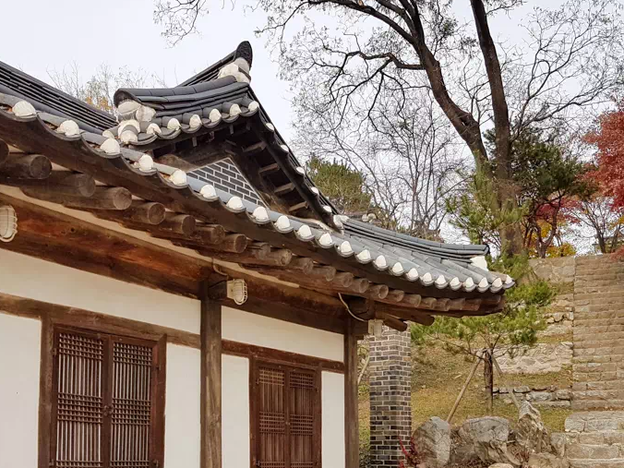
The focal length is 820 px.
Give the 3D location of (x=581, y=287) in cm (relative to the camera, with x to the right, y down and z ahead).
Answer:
(809, 161, 2471)

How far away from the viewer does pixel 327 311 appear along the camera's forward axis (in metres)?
9.86

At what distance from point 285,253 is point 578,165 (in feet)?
66.4

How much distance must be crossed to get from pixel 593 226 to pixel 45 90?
2919 centimetres

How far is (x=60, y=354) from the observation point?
623 centimetres

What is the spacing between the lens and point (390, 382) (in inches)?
516

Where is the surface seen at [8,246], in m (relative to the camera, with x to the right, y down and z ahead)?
(-2.15, 0.09, 5.87)

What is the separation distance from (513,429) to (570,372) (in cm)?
801

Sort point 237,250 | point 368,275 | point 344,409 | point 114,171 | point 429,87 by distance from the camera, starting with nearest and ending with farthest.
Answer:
point 114,171 → point 237,250 → point 368,275 → point 344,409 → point 429,87

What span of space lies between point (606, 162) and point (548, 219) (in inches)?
330

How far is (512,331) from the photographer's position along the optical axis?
14787 mm

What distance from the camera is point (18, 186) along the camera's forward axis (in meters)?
5.21

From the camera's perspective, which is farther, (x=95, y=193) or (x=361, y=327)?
(x=361, y=327)

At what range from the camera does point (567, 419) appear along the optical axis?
52.5 feet

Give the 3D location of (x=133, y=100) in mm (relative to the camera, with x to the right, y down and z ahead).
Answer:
(-1755, -1311, 8181)

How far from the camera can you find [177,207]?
5.82 meters

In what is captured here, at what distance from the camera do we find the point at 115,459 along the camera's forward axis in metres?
6.61

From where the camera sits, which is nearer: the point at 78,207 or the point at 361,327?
the point at 78,207

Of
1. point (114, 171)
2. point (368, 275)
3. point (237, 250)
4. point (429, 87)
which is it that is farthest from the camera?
point (429, 87)

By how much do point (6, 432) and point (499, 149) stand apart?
20.7m

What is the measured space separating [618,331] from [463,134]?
23.8 feet

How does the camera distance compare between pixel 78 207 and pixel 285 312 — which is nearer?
pixel 78 207

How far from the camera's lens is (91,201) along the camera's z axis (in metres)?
5.27
